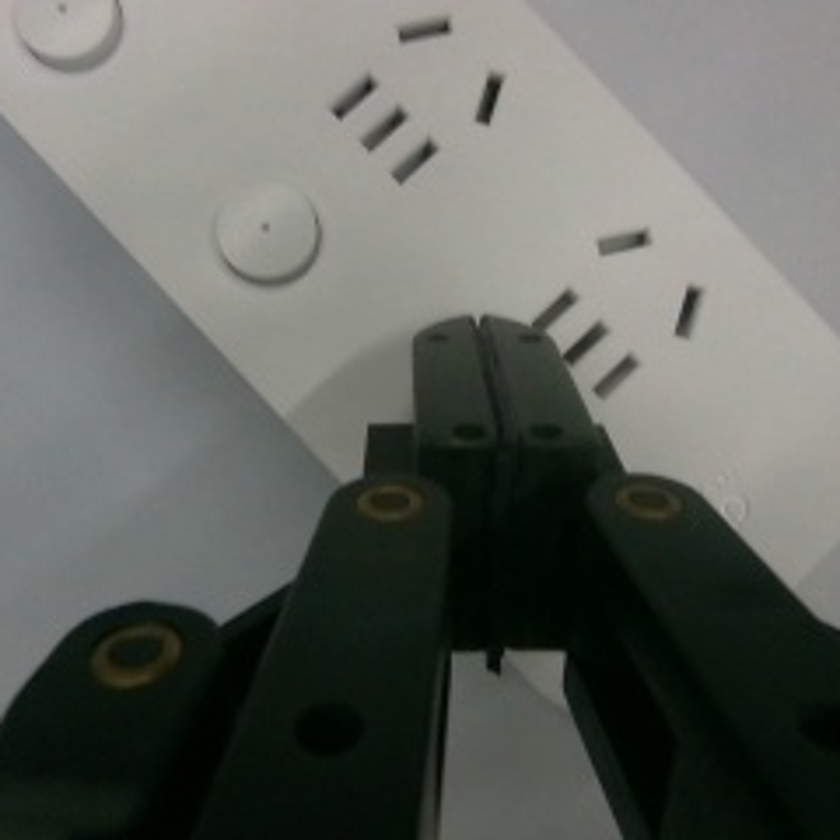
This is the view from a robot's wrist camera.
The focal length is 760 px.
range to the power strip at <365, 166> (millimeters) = 109
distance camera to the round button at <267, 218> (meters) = 0.107
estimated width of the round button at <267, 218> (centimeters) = 1.4
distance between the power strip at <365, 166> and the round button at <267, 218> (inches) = 0.6
